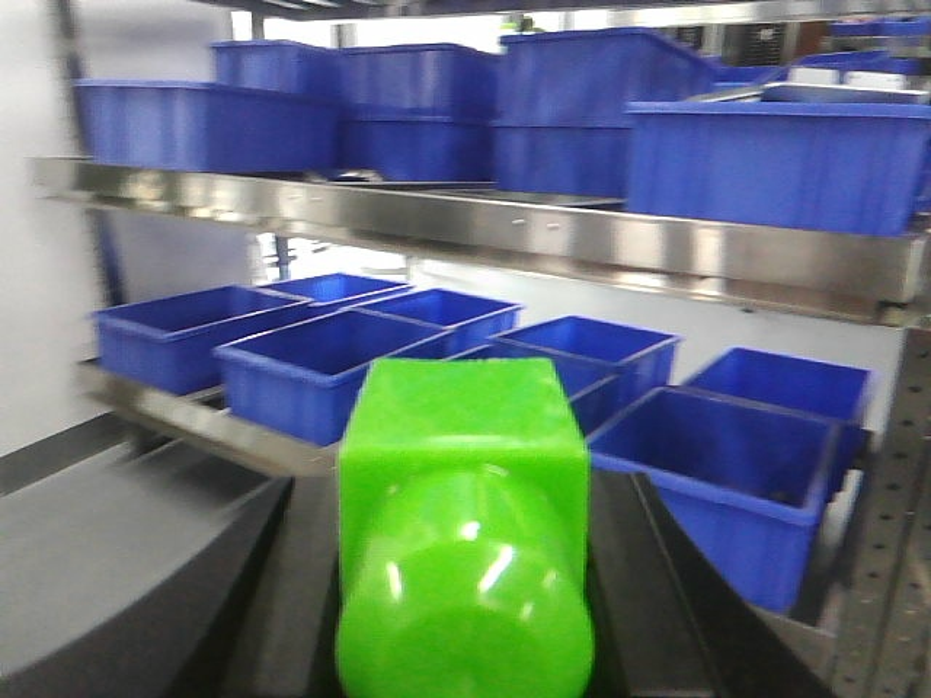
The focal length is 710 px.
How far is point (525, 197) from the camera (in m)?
1.274
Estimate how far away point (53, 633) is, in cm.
151.7
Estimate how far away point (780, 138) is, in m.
0.903
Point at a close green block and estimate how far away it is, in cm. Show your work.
Position in the image: (466, 540)
Endpoints: (341, 528), (588, 528)
Apparent span = 588 − 341 = 247 px
True span ≈ 3.1 cm
Depth = focal length × true span ÷ apparent span = 710 × 3.1 ÷ 247 = 8.9 cm
